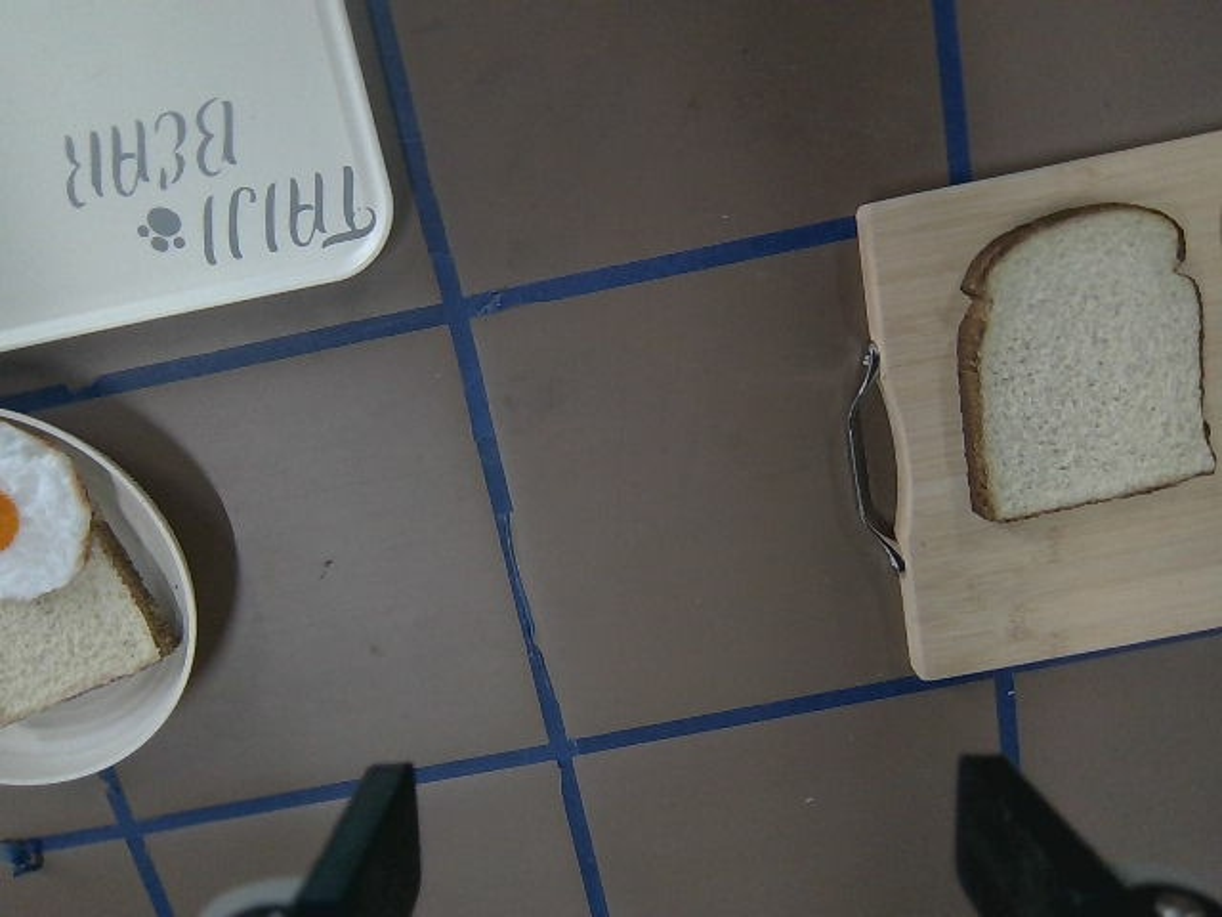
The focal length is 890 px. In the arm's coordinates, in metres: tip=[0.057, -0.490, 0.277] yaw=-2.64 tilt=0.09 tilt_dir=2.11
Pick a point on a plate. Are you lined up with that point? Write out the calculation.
Plate: at (86, 734)
Where the gripper would land: (638, 459)
Offset right in the picture ≈ -0.290 m
Offset up in the picture ≈ -0.140 m
Picture right, in the arm's axes = (cos(yaw), sin(yaw)) = (cos(-2.64), sin(-2.64)) = (-0.877, -0.481)
Picture up, in the arm's axes = (-sin(yaw), cos(yaw)) = (0.481, -0.877)
Move = offset right × picture right + offset up × picture up = -0.290 × (-0.877, -0.481) + (-0.140) × (0.481, -0.877) = (0.187, 0.262) m
Goal = tip + move = (0.057, -0.490) + (0.187, 0.262) = (0.244, -0.228) m
Distance to move = √(0.187² + 0.262²) = 0.322 m
Lined up (within 0.02 m)? 0.322 ≥ 0.02, so no
